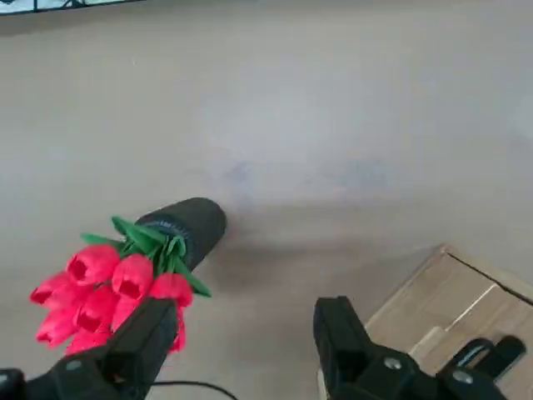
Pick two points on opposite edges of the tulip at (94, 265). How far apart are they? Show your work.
Actual size ≈ 3.2 cm
Opposite edges: (83, 249), (105, 280)
Size in pixels = √((105 − 83)² + (280 − 249)²) = 38 px
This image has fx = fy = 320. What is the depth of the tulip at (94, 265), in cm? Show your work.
Depth = focal length × actual size ÷ size in pixels = 320 × 3.2 ÷ 38 = 26.9 cm
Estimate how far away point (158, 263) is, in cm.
32.5
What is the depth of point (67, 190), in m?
0.607
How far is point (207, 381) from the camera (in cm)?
63.2
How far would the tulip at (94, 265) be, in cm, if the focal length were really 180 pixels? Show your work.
Depth = focal length × actual size ÷ size in pixels = 180 × 3.2 ÷ 38 = 15.2 cm
